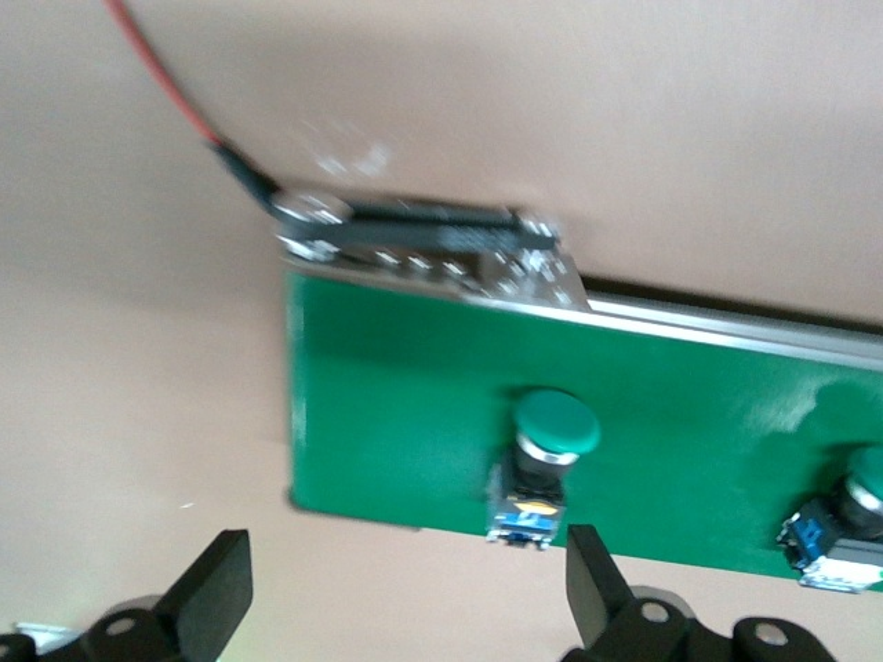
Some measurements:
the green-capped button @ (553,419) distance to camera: 24.9 centimetres
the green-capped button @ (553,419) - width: 3.9 centimetres
